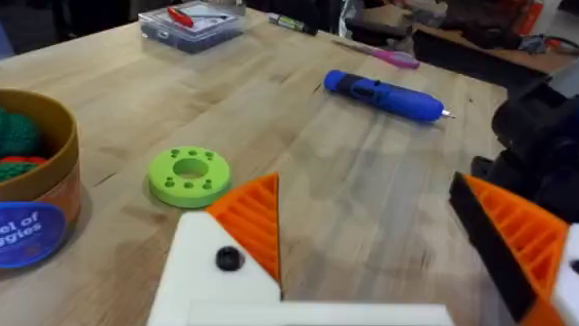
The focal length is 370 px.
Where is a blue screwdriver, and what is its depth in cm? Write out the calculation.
Pixel: (384, 94)
Edges: (326, 76), (444, 115)
Size in pixels = √((444 - 326)² + (115 - 76)²) = 124 px
True size ≈ 21.0 cm
Depth = focal length × true size / size in pixels = 370 × 21.0 / 124 = 62.7 cm
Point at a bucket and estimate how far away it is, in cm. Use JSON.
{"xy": [15, 189], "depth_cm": 24.6}
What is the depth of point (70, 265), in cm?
31.0
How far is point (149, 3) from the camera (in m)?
2.390
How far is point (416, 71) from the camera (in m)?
0.840
